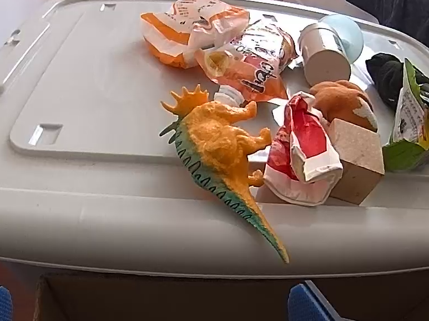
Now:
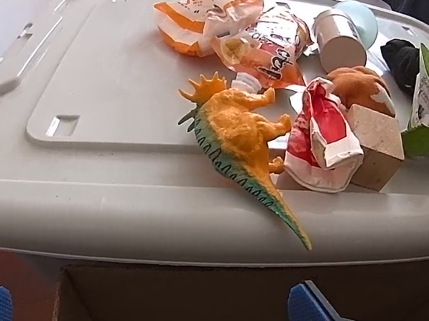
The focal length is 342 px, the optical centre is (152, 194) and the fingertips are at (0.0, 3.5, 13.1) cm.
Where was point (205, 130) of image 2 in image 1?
[185, 142]
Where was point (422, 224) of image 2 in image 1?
[402, 236]
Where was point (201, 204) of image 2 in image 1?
[179, 216]
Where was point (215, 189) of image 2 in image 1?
[194, 201]
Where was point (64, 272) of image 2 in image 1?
[44, 280]
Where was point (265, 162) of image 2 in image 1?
[244, 175]
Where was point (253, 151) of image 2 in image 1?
[233, 164]
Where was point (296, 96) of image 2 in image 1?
[278, 110]
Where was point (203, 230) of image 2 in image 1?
[181, 242]
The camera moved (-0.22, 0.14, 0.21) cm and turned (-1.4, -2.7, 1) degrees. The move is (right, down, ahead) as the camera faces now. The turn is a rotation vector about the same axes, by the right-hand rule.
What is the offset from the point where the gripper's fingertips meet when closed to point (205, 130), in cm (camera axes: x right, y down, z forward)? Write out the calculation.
Same point in image 1: (185, 142)
Lens distortion: small
With the camera's turn undone = (185, 142) rotated by (1.4, 2.7, -1) degrees = (201, 132)
Parallax in x = 201 - 205 = -4 px, too small to triangulate
Depth by eye ≈ 18.3 cm
Right of the camera = (x - centre x) × depth / focal length = (205 - 152) × 18.3 / 342 = 2.8 cm
Down from the camera = (y - centre y) × depth / focal length = (130 - 194) × 18.3 / 342 = -3.4 cm
From the fingertips = (right, down, depth) - fingertips = (2.8, -3.4, 18.3) - (0.0, 3.5, 13.1) = (2.8, -6.9, 5.2) cm
Between the fingers? no
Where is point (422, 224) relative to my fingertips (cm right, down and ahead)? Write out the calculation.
Same point in image 1: (402, 236)
Lens distortion: too large to triangulate
Depth by eye ≈ 16.3 cm
Right of the camera ≈ 16.8 cm
Down from the camera ≈ 1.8 cm
From the fingertips = (right, down, depth) - fingertips = (16.8, 1.8, 16.3) - (0.0, 3.5, 13.1) = (16.8, -1.7, 3.2) cm
Between the fingers? no
